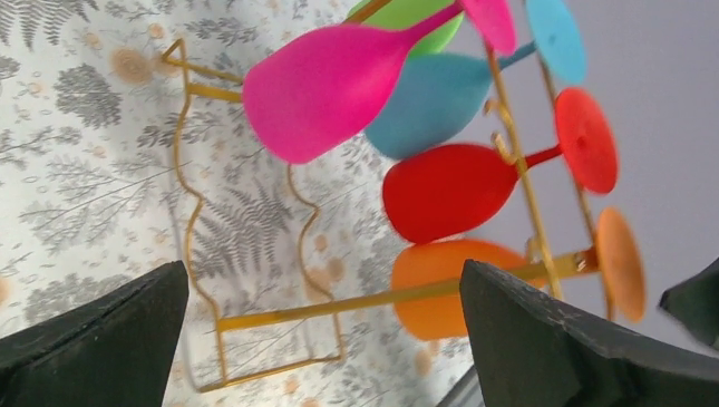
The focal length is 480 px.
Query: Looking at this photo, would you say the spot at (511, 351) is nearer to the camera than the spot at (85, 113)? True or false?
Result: True.
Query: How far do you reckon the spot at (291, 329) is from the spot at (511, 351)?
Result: 45.1 cm.
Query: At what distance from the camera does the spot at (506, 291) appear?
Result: 11.4 cm.
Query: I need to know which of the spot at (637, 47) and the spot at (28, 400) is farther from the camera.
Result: The spot at (637, 47).
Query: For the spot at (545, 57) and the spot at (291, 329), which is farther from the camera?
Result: The spot at (291, 329).
